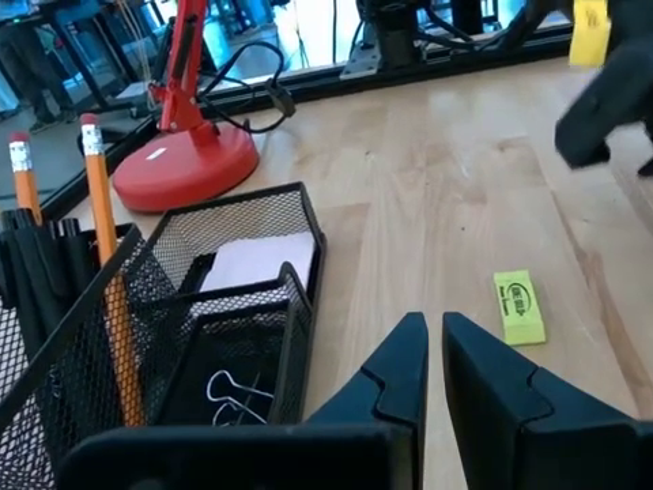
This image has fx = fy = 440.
**Question:** Is the orange pencil at (21, 150) positioned to the left or right of the gripper in this frame?
**Answer:** Left.

**Question:** How far should I advance the hand so its fingertips are level with the orange pencil at (21, 150)? Round it.
**Answer:** 4 inches.

